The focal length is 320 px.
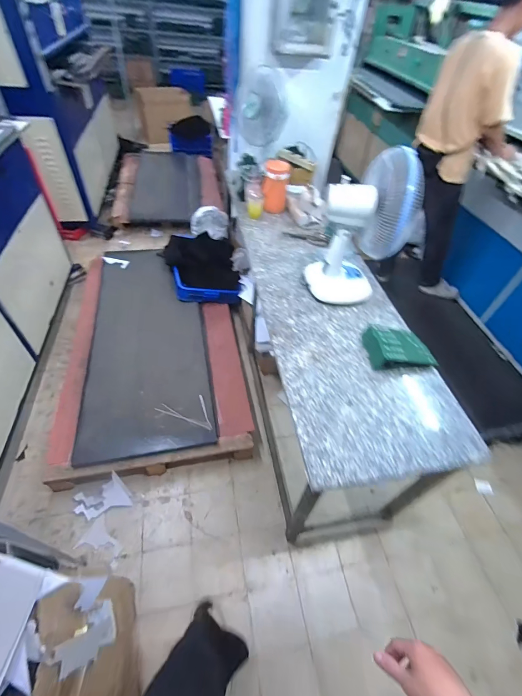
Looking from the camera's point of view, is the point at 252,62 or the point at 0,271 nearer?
the point at 0,271

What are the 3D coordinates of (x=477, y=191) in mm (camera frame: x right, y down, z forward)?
(1257, -909, 1860)

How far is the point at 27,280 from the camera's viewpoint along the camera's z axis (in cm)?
168.1

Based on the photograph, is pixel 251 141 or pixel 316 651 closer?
pixel 316 651

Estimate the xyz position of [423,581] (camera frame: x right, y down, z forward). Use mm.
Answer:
(673, 971, 1330)

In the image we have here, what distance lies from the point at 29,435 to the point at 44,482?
0.376m

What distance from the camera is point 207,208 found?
87.57 inches

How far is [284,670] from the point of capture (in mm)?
1136

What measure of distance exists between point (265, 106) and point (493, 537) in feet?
7.850

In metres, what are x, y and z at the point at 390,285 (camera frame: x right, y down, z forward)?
(1.017, -0.492, 2.527)

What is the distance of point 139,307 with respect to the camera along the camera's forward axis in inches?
79.82

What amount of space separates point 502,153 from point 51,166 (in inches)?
111.29

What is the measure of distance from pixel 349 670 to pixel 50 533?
130.5 centimetres

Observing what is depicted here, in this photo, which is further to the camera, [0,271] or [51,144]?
[51,144]

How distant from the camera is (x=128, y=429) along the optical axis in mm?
1486

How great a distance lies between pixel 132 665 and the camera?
38.78 inches

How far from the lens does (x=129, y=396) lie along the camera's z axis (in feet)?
5.251

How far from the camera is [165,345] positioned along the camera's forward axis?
185.4cm

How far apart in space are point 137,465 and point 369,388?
3.518ft

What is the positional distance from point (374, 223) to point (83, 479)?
156.1 cm

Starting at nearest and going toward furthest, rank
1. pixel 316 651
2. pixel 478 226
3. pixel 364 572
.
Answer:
pixel 316 651 → pixel 364 572 → pixel 478 226

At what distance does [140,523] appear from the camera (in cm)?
139.7

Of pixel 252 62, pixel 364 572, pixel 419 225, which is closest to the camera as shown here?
pixel 364 572
